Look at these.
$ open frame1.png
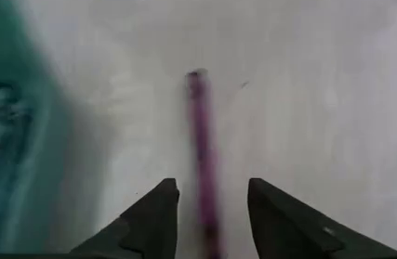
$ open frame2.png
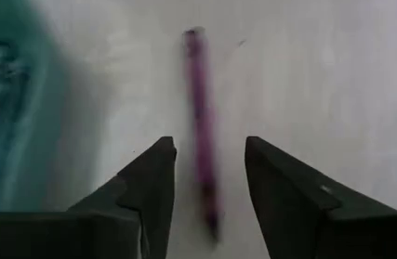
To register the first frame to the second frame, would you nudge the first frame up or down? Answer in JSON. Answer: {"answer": "up"}
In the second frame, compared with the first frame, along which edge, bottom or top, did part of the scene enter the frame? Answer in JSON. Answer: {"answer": "bottom"}
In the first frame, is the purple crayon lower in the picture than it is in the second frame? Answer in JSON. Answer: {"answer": "yes"}
